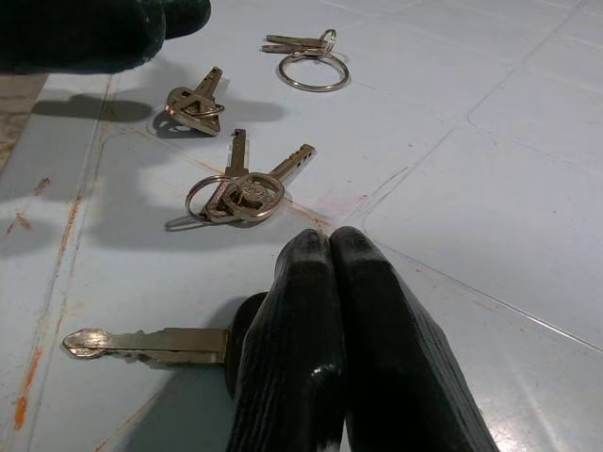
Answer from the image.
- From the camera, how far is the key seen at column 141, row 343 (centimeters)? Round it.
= 11
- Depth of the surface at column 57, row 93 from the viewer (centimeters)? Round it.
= 19
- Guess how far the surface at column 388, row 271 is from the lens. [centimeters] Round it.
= 7
